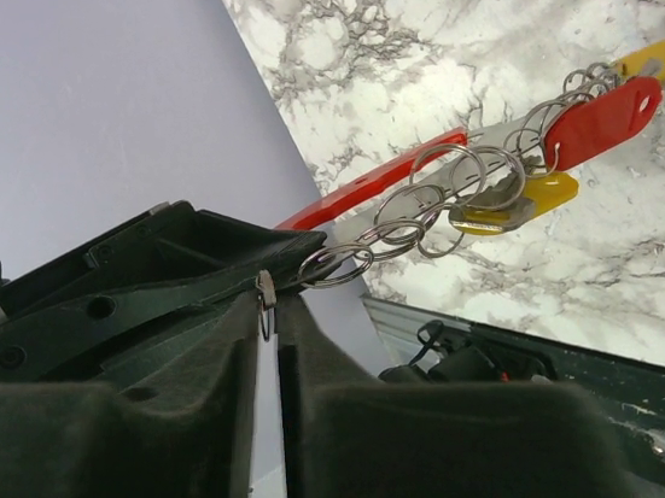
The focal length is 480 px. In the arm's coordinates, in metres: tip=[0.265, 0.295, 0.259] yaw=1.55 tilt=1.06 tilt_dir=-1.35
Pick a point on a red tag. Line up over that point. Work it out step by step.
Red tag: pixel (596, 126)
Spot straight below the gripper: (316, 275)
Offset right in the picture ~ 0.009 m
Offset up in the picture ~ 0.020 m
Picture right, in the arm's axes = (cos(yaw), sin(yaw)) = (cos(1.55), sin(1.55)) = (0.021, 1.000)
Picture up, in the arm's axes = (-sin(yaw), cos(yaw)) = (-1.000, 0.021)
Move = offset right * picture right + offset up * picture up = 0.009 * (0.021, 1.000) + 0.020 * (-1.000, 0.021) = (-0.020, 0.009) m
Target = tip + move = (0.265, 0.295) + (-0.020, 0.009) = (0.245, 0.304) m
Distance to move = sqrt((-0.020)**2 + 0.009**2) = 0.022 m
Already lined up (within 0.02 m)? 0.022 >= 0.02, so no
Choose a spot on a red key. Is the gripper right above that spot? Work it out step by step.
Red key: pixel (395, 170)
Spot straight below the gripper: (316, 275)
Offset right in the picture ~ -0.036 m, after correcting for the viewing angle (in raw pixels, the point is right of the landing spot)
Offset up in the picture ~ -0.032 m, after correcting for the viewing angle (in raw pixels, the point is above the landing spot)
Picture right, in the arm's axes = (cos(yaw), sin(yaw)) = (cos(1.55), sin(1.55)) = (0.021, 1.000)
Picture up, in the arm's axes = (-sin(yaw), cos(yaw)) = (-1.000, 0.021)
Move = offset right * picture right + offset up * picture up = -0.036 * (0.021, 1.000) + (-0.032) * (-1.000, 0.021) = (0.031, -0.037) m
Target = tip + move = (0.265, 0.295) + (0.031, -0.037) = (0.296, 0.258) m
Distance to move = sqrt(0.031**2 + (-0.037)**2) = 0.048 m
Lined up (within 0.02 m)? 0.048 >= 0.02, so no
